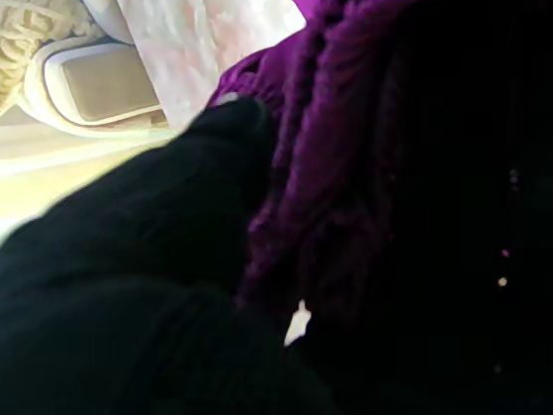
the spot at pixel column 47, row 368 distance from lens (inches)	2.5
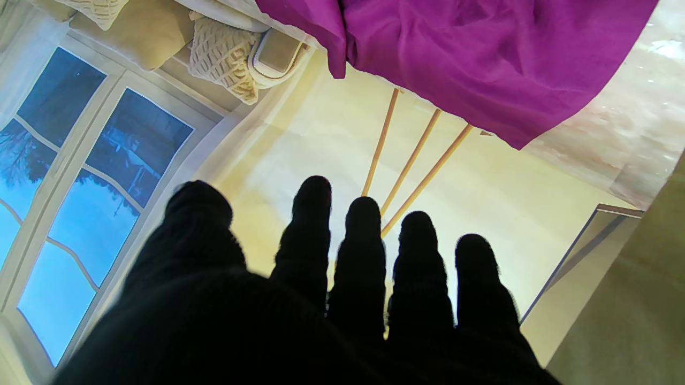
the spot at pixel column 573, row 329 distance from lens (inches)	6.6
